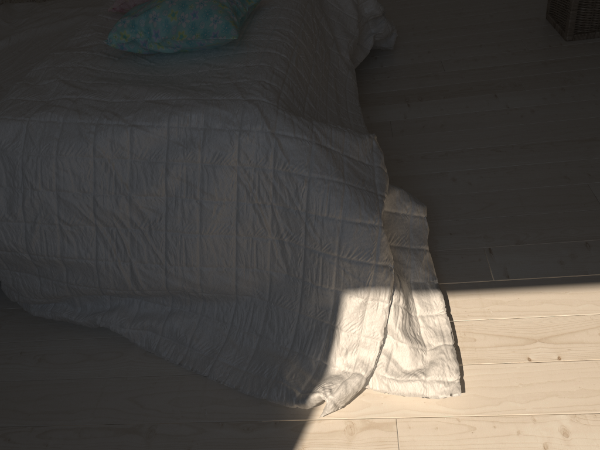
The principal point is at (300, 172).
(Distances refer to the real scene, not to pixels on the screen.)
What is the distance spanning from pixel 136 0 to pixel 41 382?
112 centimetres

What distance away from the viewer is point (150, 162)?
3.76 feet

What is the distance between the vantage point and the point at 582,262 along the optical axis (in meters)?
1.27

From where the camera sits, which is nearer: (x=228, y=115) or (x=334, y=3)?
(x=228, y=115)

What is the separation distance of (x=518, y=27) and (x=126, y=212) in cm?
199

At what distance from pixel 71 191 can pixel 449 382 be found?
901 millimetres

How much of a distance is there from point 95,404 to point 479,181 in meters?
1.19

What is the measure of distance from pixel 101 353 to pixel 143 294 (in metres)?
0.20

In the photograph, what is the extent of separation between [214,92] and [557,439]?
0.98m

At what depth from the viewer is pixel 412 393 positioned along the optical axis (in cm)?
104

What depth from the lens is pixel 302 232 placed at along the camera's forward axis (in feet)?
3.67

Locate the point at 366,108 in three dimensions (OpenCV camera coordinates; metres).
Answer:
(0.26, -0.25, 2.01)

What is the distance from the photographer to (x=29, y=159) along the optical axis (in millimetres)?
1147

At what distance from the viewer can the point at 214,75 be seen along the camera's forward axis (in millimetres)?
1269

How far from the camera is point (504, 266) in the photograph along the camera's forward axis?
130 centimetres

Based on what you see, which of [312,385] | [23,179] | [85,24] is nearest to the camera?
[312,385]

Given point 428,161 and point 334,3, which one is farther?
point 334,3

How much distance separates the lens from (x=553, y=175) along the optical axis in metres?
1.54

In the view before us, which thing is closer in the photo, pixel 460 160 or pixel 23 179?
pixel 23 179

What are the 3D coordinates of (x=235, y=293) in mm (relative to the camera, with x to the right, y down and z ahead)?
(-151, 284, 1219)

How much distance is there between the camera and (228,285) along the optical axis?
1.20m

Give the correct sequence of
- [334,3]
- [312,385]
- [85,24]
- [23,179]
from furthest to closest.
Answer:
[334,3] → [85,24] → [23,179] → [312,385]

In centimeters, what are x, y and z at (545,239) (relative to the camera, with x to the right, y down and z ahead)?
(64, 17, 134)
